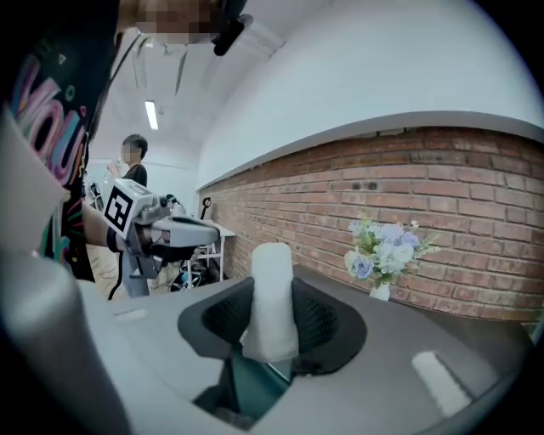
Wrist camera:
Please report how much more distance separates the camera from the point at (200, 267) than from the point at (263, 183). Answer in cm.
64.0
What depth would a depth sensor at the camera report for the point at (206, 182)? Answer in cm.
221.1
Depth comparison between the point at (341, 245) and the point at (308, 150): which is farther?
point at (308, 150)
